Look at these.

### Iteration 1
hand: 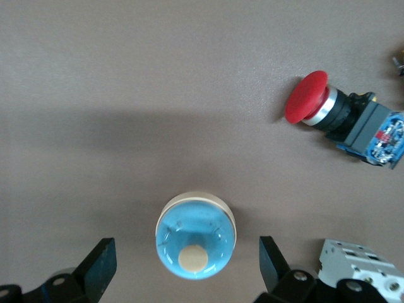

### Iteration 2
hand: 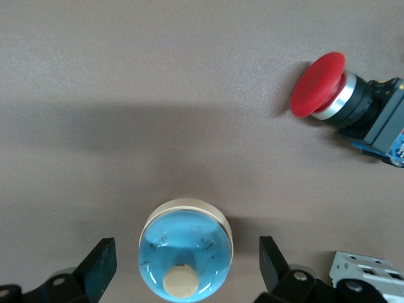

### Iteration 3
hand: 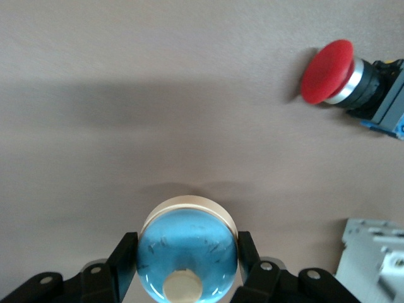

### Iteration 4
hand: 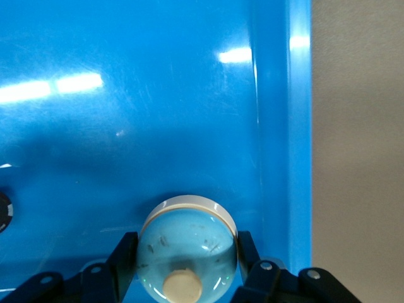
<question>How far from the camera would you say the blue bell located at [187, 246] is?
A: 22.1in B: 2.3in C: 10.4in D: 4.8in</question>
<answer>D</answer>
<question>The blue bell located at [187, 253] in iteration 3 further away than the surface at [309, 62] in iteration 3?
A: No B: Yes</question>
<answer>A</answer>
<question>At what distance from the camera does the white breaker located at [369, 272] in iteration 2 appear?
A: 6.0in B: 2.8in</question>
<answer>A</answer>
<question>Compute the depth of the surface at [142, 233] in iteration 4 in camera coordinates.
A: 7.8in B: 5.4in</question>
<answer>B</answer>
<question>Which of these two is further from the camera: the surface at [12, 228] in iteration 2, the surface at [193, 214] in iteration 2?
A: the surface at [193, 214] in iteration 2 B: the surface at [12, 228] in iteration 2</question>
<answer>B</answer>
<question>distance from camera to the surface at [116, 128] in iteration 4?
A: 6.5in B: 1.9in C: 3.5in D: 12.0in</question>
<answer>A</answer>
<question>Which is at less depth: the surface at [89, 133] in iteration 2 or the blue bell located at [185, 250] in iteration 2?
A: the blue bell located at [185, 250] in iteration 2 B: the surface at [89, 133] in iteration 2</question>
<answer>A</answer>
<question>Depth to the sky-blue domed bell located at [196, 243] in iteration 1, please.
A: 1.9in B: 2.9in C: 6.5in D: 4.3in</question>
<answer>C</answer>
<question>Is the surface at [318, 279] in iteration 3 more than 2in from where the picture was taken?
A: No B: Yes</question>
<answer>B</answer>
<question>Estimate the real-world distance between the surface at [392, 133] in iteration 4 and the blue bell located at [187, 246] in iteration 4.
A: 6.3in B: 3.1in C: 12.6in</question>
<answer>A</answer>
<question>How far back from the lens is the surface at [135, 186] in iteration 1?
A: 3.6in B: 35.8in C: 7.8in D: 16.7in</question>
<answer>C</answer>
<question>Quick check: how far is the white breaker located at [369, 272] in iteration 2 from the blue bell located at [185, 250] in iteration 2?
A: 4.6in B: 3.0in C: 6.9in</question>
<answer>A</answer>
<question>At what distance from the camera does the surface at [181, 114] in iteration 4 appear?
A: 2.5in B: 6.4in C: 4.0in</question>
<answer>B</answer>
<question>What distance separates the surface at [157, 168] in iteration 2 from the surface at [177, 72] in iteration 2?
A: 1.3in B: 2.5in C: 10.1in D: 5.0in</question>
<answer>B</answer>
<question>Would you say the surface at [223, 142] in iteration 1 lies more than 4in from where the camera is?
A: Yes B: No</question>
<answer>A</answer>
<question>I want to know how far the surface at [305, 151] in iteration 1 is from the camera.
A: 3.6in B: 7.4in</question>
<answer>B</answer>
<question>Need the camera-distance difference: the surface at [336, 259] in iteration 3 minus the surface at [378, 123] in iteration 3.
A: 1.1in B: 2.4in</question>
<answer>B</answer>
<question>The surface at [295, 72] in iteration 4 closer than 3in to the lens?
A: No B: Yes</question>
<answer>A</answer>
